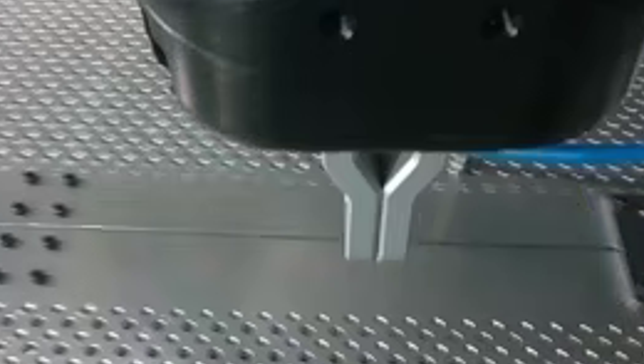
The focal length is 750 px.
The depth at point 80,33 is 27.6 in.
The Euclidean distance from point 486,172 to point 122,147 measures 11.6 in.
The range from the camera to point 573,303 is 20.8 in.
Of point 305,271 and point 120,48, the lower depth value goes to point 305,271.
